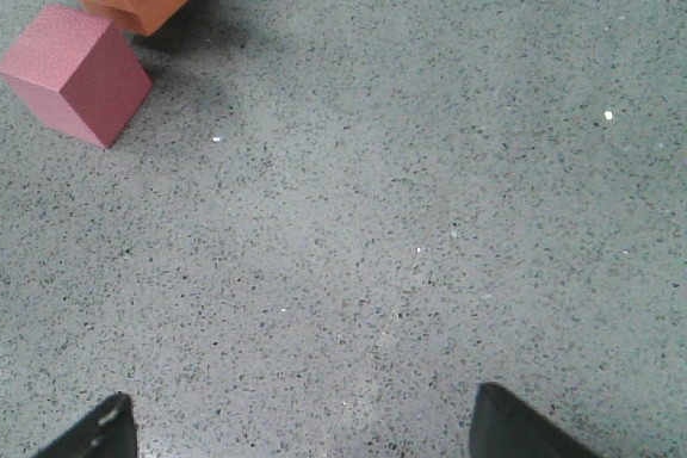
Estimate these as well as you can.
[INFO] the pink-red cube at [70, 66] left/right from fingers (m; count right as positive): -0.145
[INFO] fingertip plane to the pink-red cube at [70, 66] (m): 0.282
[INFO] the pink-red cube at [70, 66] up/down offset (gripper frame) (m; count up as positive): +0.062
